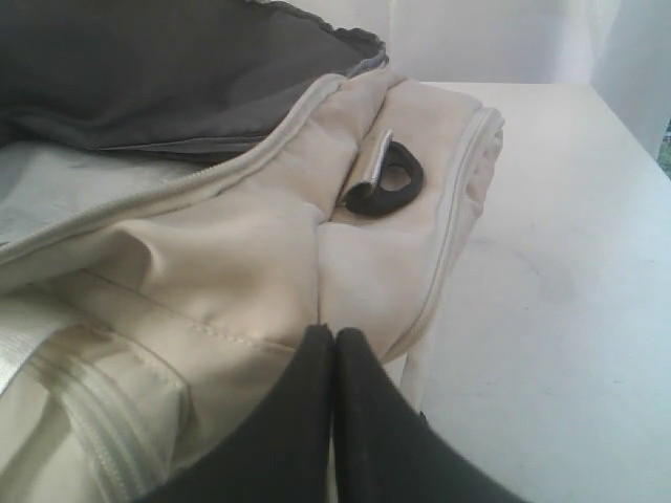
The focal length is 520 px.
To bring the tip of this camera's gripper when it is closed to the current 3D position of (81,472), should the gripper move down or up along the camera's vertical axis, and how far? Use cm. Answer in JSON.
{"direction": "down", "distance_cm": 3.1}

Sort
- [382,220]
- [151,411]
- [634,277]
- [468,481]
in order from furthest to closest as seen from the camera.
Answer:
[634,277] > [382,220] > [151,411] > [468,481]

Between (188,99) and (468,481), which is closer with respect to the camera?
(468,481)

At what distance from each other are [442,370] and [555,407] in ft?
0.21

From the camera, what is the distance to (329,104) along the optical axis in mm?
246

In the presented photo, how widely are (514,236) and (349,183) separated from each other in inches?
9.43

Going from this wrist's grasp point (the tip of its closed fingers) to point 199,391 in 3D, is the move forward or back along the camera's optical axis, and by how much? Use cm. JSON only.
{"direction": "forward", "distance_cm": 3.1}

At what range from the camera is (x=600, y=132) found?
0.57m

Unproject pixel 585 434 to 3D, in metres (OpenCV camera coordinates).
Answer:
(0.134, 0.107, 0.278)

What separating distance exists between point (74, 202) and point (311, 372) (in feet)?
1.01

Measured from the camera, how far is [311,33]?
18.80 inches

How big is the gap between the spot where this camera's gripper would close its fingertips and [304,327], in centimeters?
3.2

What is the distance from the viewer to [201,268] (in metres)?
0.16

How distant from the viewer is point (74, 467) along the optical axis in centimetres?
13.8

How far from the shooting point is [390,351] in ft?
0.57

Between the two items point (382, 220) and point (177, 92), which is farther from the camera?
point (177, 92)

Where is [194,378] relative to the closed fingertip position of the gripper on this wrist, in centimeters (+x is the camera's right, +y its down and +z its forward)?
(-4.1, 1.1, 3.3)

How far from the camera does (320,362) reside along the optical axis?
97 mm

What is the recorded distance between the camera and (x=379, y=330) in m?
0.17

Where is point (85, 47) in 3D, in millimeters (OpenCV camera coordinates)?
(-191, -142, 401)

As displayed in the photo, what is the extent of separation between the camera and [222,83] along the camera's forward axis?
44.1 centimetres

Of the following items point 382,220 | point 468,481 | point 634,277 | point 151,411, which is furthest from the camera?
point 634,277

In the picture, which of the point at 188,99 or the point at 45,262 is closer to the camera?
the point at 45,262

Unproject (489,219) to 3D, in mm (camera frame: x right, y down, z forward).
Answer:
(132, -11, 442)

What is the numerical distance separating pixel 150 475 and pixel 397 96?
8.49 inches

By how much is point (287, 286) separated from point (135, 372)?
5.2 centimetres
